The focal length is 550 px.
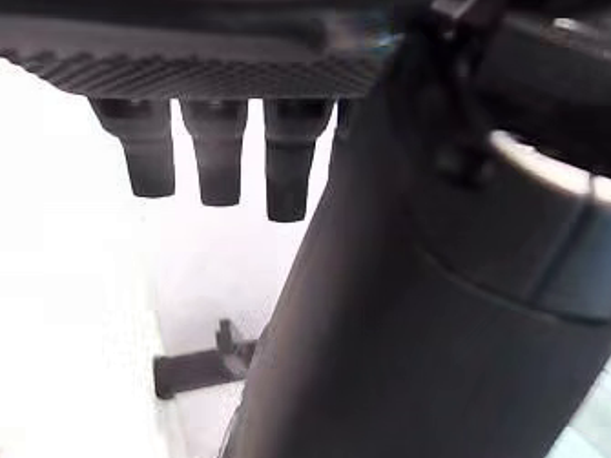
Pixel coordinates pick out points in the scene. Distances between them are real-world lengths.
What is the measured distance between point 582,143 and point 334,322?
0.032m

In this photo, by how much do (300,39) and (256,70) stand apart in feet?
0.066

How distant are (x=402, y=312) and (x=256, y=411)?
3.9 cm

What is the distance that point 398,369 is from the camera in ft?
0.201

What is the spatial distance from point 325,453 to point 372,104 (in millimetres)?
45

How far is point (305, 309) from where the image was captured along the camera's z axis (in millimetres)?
71

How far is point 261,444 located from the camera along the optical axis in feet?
0.274

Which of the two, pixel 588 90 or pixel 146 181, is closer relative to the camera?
pixel 588 90

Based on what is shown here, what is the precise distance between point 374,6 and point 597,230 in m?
0.028

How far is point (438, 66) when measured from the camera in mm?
52

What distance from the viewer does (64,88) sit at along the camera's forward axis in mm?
86

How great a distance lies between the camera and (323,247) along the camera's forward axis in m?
0.066

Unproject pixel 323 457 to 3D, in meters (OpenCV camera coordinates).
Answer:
(0.002, 0.031, 0.073)

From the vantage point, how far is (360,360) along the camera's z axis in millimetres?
63

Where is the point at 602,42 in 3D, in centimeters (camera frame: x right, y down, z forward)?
(2.5, -1.6, 4.8)

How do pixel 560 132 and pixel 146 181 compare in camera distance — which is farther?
pixel 146 181

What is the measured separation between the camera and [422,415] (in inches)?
2.50

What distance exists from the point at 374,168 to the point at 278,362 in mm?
35

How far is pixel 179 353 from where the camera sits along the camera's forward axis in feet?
2.382

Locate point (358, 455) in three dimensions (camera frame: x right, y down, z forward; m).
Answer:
(0.007, 0.029, 0.070)
